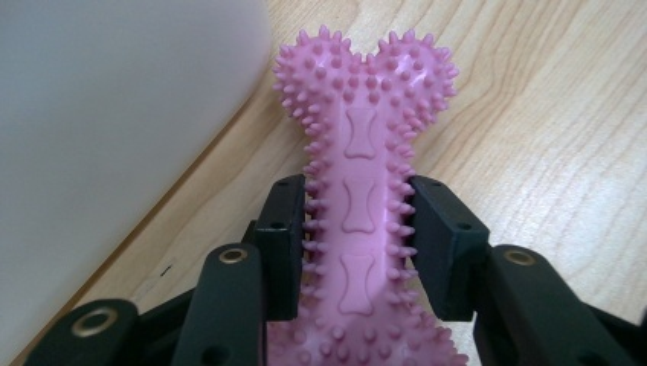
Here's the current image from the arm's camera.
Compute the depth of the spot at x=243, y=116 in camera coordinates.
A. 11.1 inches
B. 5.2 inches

B

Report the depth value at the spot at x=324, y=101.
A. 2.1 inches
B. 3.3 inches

B

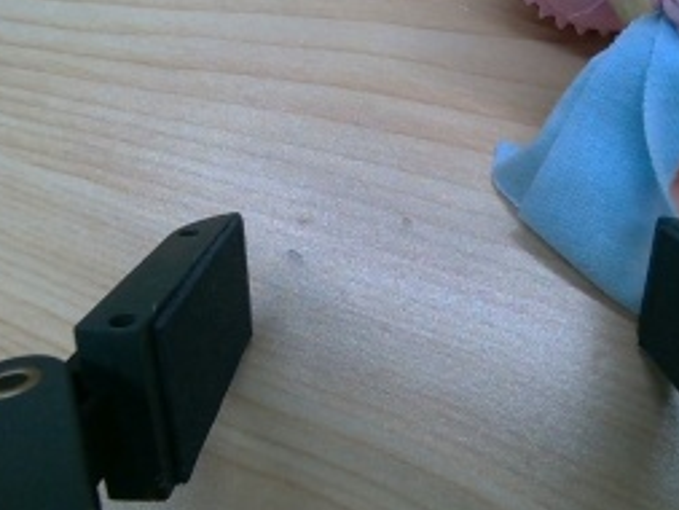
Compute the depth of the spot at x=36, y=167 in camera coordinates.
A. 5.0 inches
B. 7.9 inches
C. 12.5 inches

A

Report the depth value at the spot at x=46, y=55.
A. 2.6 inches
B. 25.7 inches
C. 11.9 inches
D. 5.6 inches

D

